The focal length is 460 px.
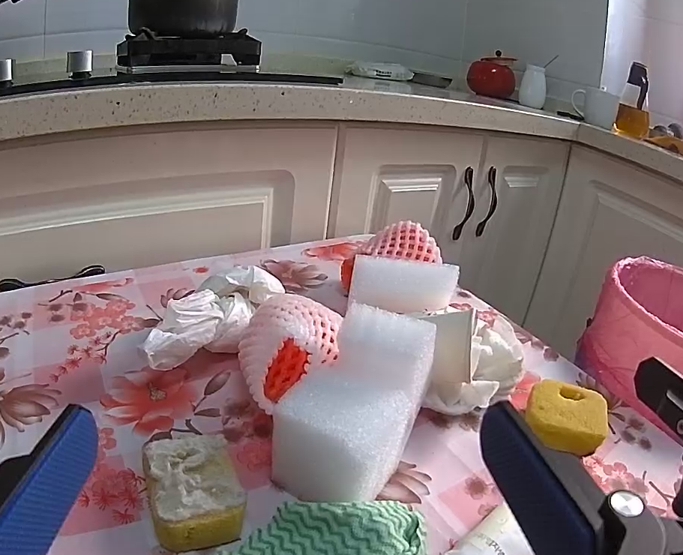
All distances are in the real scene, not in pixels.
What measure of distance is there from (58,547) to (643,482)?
15.88 inches

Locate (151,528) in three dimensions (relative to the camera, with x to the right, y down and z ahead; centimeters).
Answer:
(-10.2, 14.1, 21.4)

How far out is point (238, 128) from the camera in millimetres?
496

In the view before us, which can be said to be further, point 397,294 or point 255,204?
point 255,204

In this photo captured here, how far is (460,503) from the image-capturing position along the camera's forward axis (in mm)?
263

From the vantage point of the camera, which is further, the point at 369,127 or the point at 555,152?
the point at 555,152

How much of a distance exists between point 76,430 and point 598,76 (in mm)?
1250

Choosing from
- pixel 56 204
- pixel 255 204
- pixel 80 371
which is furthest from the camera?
pixel 255 204

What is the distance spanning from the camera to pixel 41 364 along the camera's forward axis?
1.027 ft

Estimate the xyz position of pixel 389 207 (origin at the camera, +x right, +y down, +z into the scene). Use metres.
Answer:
(0.072, -0.103, 0.678)

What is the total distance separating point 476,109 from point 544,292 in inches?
21.02

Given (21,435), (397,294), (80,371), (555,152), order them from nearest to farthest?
(21,435) → (80,371) → (397,294) → (555,152)

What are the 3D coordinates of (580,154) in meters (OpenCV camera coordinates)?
(0.513, -0.257, 0.865)

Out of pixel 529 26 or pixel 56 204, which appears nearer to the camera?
pixel 56 204

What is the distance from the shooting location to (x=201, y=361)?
355mm

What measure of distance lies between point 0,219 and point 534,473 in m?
0.507

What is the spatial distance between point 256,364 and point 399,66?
105.3 centimetres

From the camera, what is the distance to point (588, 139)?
820mm

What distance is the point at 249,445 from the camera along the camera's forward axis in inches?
11.27

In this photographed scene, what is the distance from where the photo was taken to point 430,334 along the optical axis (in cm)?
25.1

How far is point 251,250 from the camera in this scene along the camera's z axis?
1.816 ft

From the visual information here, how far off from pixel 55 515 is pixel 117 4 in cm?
102.9

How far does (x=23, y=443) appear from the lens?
24.1 centimetres
